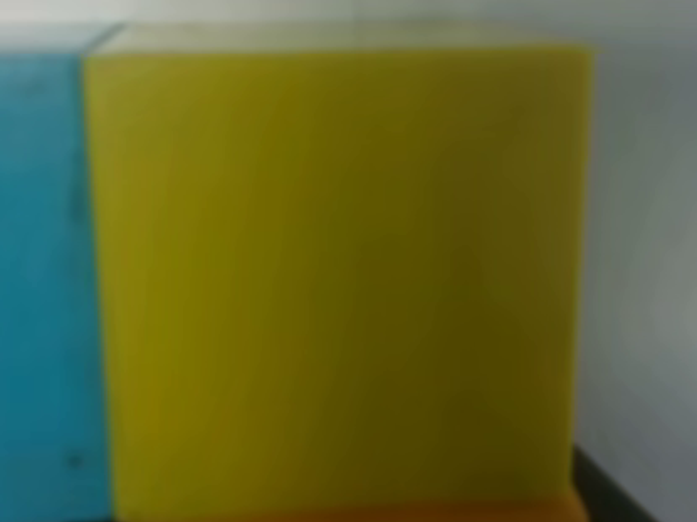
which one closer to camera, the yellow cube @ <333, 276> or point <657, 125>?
the yellow cube @ <333, 276>
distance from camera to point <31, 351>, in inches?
3.4in
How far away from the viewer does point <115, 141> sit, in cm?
7.8cm
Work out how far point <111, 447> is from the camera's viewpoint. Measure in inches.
3.4in
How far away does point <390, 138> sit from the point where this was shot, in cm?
8.0cm
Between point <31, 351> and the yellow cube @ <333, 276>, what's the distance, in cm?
2.7cm
